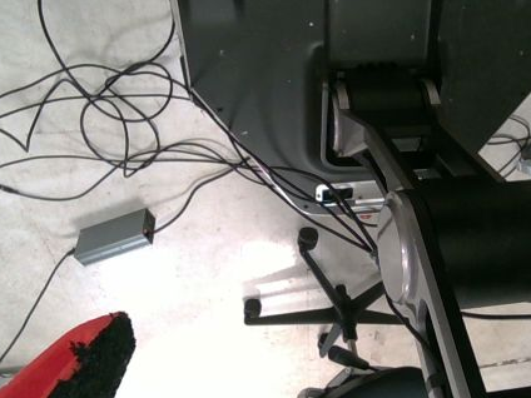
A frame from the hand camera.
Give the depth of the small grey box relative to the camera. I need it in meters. 1.29 meters from the camera.
